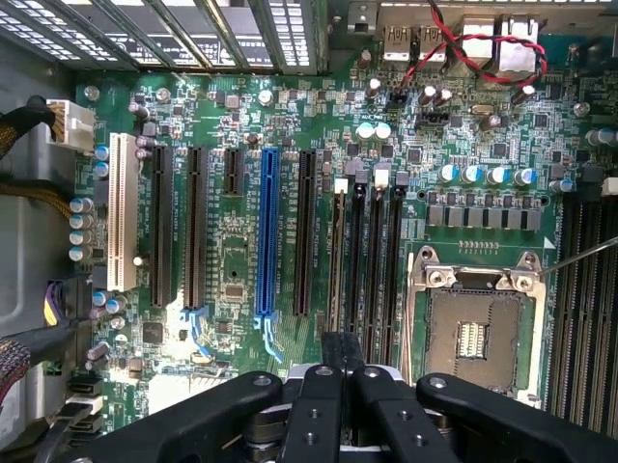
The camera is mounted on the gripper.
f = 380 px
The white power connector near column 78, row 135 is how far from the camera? 19.9 centimeters
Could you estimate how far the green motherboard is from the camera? 20.8 centimeters
